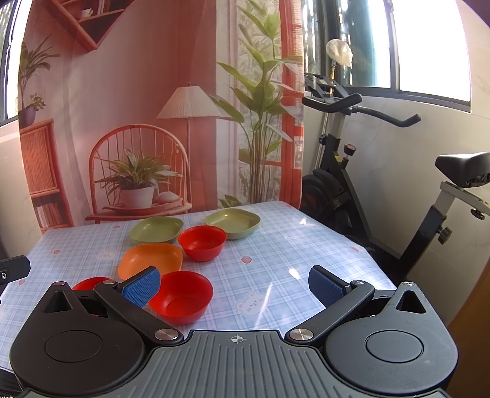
1. With the least rotation, the arm should get the orange plate at (164,256) off the edge of the image. Should the camera yaw right or left?
[1] left
[2] right
2
2. If the gripper is at the image centre, which way, right or left, must it move in the image to get away from the olive-green dish at (153,230)?
[1] left
[2] right
2
3. After turning this image 90 degrees to the right, is the olive-green dish at (153,230) in the bottom or top half?
[1] top
[2] bottom
1
